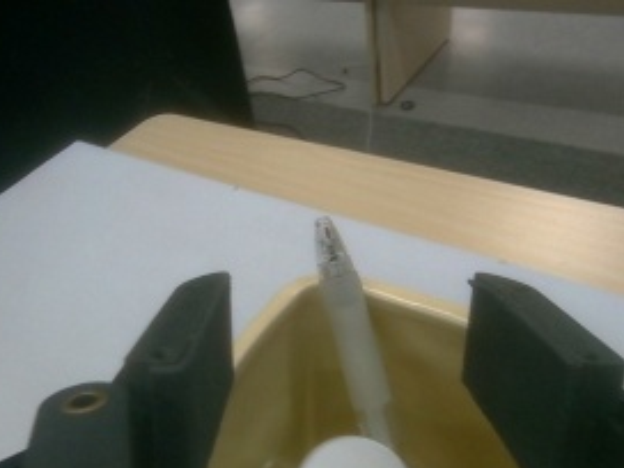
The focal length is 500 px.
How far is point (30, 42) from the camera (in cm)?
86.2
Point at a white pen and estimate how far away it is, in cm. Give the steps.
Location: (359, 354)
Edges: (335, 337), (373, 327)
Apparent size = sqrt((373 - 335)^2 + (337 - 327)^2) = 39 px
Actual size ≈ 1.2 cm
Depth = focal length * actual size / apparent size = 500 * 1.2 / 39 = 15.4 cm
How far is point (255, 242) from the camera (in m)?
0.333
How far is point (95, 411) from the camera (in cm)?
6.5
